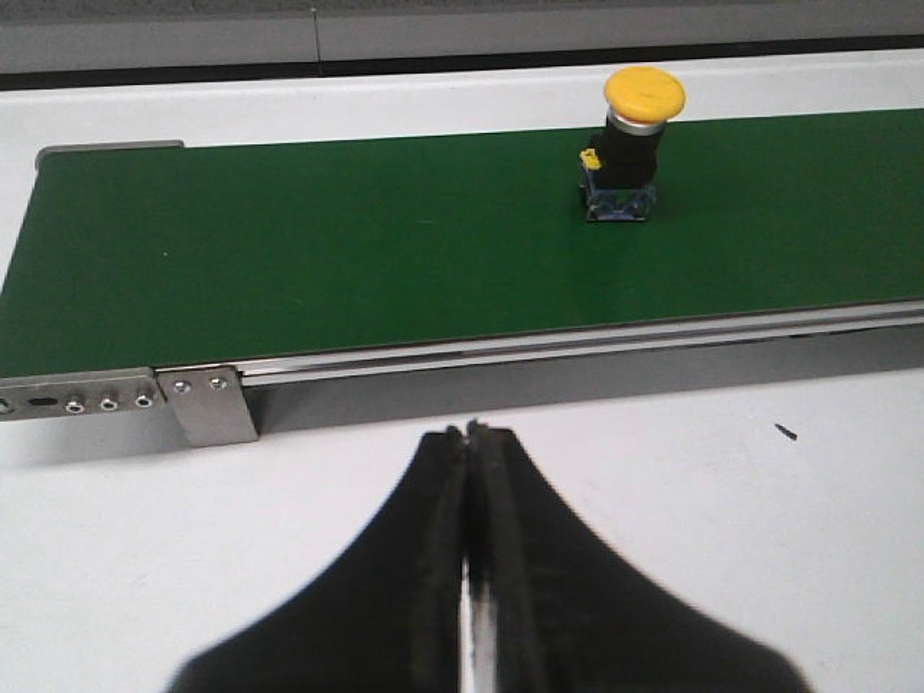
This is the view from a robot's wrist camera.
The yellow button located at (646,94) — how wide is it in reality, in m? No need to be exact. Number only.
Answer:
0.04
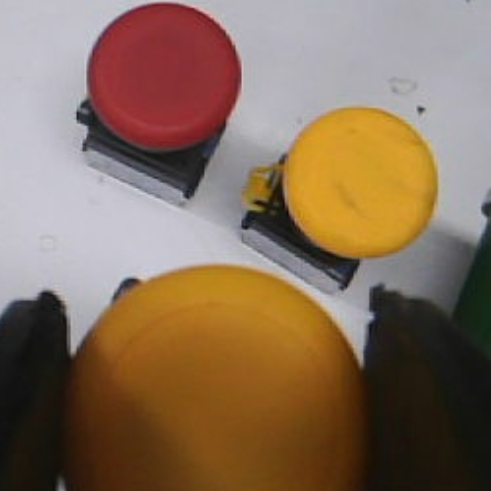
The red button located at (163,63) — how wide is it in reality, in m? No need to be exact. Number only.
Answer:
0.04
